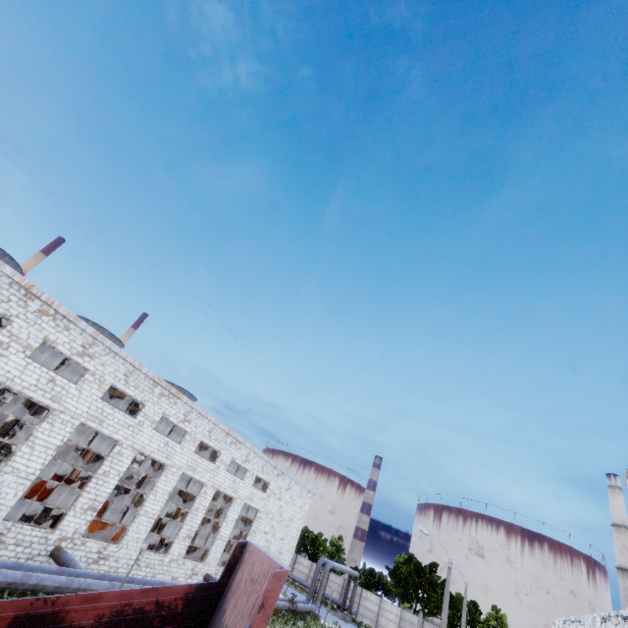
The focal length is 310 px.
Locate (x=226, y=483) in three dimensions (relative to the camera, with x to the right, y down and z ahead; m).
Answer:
(-7.82, 15.08, 27.97)

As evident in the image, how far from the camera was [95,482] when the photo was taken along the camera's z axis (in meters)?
19.0

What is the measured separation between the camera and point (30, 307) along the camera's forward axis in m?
16.2

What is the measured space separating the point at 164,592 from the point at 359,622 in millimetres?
50594

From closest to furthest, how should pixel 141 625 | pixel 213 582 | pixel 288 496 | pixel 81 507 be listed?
pixel 141 625, pixel 213 582, pixel 81 507, pixel 288 496

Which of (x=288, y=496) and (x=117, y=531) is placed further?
(x=288, y=496)

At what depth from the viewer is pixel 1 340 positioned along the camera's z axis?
15266 mm

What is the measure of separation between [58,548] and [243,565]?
15.4m

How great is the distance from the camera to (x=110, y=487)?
19703 mm

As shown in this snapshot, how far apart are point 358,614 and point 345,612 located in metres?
1.90

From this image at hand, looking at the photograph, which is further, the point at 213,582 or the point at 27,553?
the point at 27,553

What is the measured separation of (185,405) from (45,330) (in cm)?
1069

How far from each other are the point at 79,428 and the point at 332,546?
4938 cm

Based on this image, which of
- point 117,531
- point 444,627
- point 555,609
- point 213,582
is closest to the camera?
point 213,582

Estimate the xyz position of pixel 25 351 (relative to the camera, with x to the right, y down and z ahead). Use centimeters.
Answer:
(-1474, 193, 1602)

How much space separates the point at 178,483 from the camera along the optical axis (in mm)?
38719

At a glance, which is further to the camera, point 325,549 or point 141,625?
point 325,549

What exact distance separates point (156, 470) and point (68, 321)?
3132 centimetres

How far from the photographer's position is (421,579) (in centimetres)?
4472

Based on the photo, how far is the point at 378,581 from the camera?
158ft

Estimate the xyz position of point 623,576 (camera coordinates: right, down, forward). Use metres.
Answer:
(74.62, 63.27, 75.69)

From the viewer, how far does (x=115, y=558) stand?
65.9 feet

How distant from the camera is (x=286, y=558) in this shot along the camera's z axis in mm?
36125
